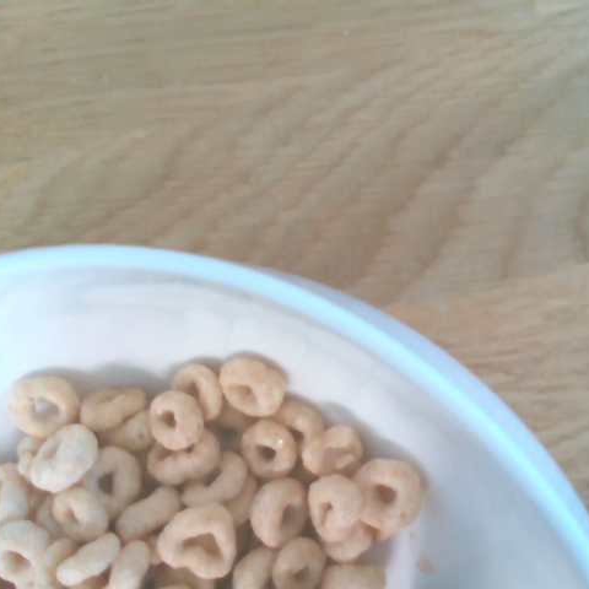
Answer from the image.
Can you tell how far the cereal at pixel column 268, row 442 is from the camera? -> 5.9 inches.
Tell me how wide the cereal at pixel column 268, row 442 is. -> 0.4 inches.
